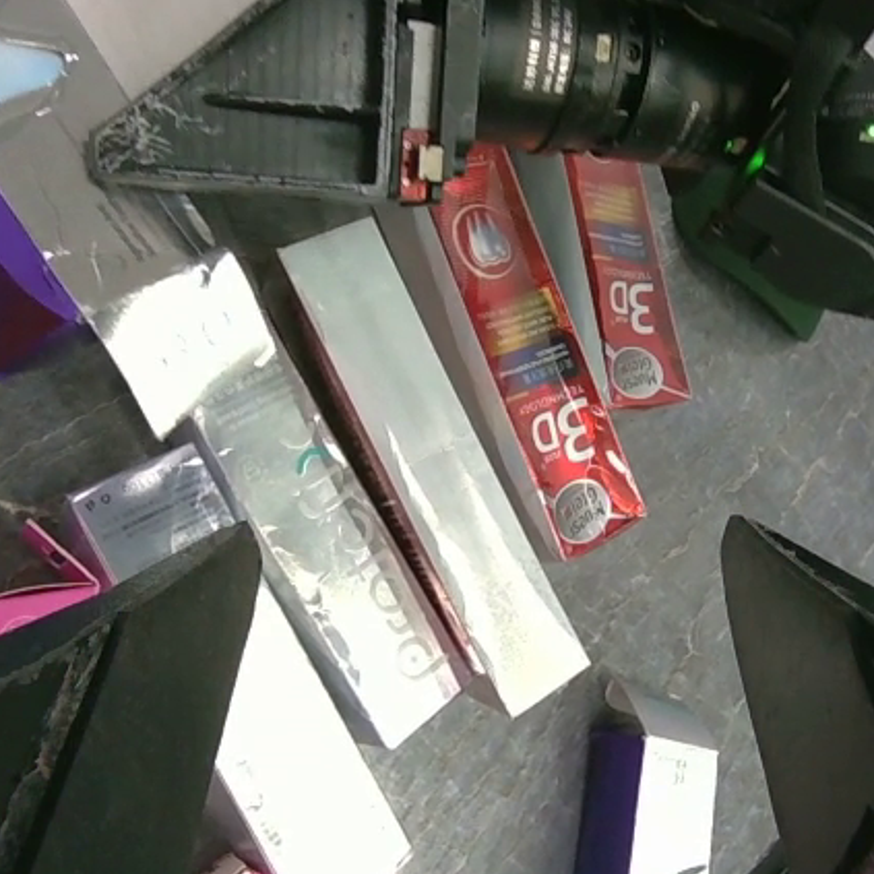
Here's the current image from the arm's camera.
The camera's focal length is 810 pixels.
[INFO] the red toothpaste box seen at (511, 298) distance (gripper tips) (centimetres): 23.4
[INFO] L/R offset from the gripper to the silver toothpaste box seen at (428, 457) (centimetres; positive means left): +2.4
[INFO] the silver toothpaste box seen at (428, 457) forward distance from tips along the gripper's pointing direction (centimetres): 10.8
